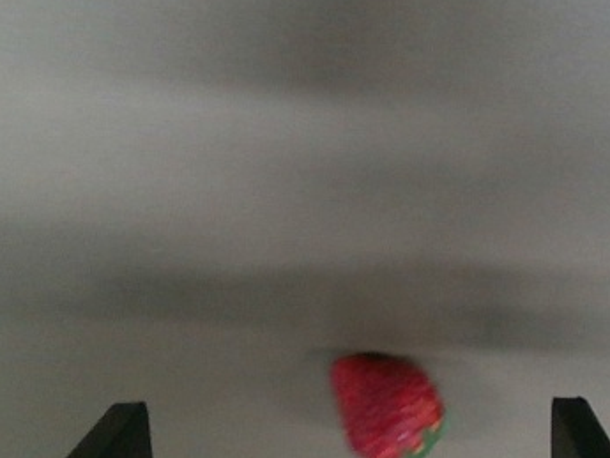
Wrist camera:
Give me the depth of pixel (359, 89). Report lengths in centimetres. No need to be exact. I'd estimate 19 cm.
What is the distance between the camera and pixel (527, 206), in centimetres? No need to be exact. 20 cm from the camera.
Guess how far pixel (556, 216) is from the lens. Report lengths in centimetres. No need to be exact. Maybe 20 cm.
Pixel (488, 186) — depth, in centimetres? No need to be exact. The depth is 20 cm.
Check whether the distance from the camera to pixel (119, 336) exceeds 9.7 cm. Yes
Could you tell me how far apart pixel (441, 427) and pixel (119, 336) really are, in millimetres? Roughly 111 mm in a straight line.
